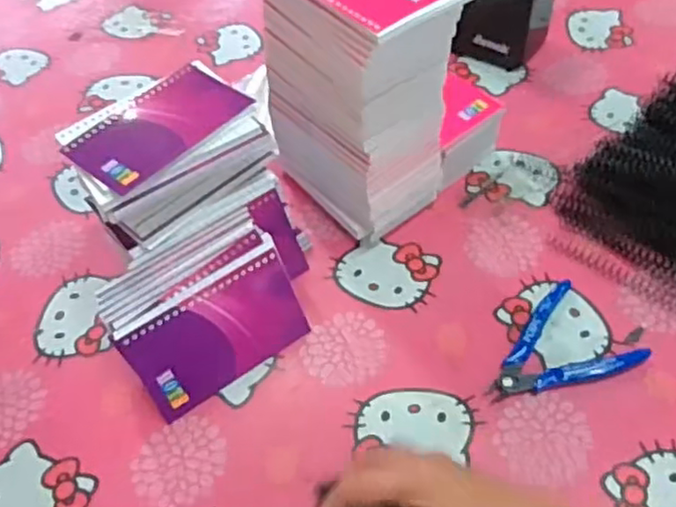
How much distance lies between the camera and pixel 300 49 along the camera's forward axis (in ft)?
1.651

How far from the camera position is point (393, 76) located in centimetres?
46.0

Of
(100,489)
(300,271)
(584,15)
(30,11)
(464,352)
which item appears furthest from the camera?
(30,11)

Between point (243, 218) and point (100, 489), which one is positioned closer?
point (100, 489)

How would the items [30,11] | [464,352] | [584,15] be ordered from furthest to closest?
[30,11]
[584,15]
[464,352]

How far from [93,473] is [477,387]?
283 mm

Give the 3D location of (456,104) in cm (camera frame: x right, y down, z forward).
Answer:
(10.5, -13.2, 59.3)

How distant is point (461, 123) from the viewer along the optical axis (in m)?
0.586

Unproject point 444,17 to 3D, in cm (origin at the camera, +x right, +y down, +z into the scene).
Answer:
(7.2, -15.8, 44.9)

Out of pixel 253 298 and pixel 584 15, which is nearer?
pixel 253 298

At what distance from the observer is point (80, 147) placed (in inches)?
19.64

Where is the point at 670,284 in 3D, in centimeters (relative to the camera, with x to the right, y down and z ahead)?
(26.9, 2.5, 54.2)

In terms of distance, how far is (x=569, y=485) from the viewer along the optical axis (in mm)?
448

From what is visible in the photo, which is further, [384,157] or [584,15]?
[584,15]

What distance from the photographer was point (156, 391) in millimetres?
488

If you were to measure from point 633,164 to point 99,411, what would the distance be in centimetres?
48.6

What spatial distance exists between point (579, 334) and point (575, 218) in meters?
0.123

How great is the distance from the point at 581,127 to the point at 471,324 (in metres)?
0.269

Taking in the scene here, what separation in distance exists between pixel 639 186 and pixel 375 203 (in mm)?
234

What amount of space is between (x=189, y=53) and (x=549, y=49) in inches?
16.63

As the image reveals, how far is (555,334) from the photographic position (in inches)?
20.58

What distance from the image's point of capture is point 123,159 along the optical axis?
491 millimetres

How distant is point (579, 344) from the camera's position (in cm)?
51.8
